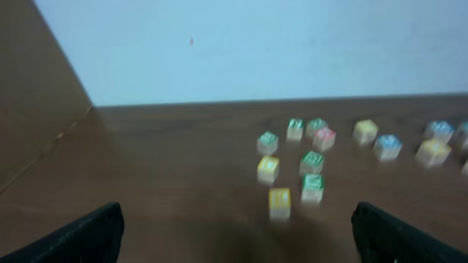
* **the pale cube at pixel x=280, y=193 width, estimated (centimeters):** 3.1
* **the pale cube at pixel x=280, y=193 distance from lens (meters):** 0.361
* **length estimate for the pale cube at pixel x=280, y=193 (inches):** 1.9
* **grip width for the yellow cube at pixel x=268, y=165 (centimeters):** 3.7
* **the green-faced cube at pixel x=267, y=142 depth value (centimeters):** 45.5
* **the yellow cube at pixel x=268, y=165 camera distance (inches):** 16.1
